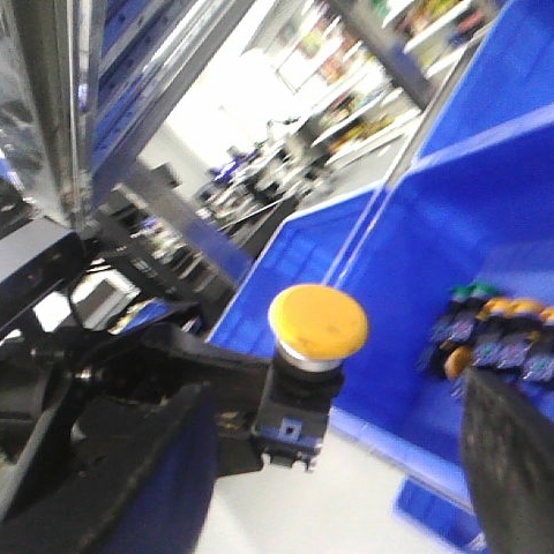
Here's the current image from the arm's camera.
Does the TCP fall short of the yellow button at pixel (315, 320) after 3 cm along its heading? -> yes
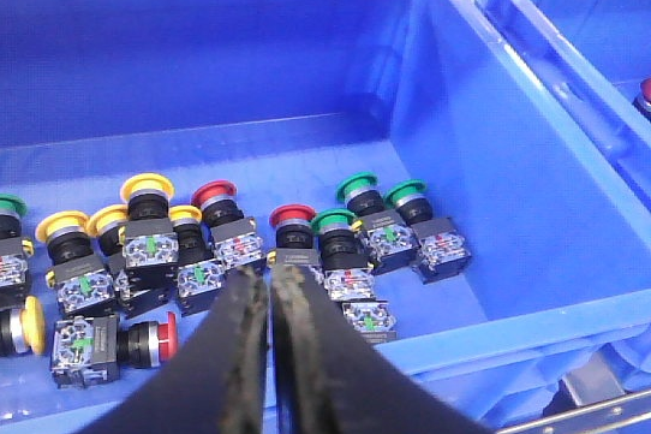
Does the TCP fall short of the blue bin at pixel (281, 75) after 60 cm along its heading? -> no
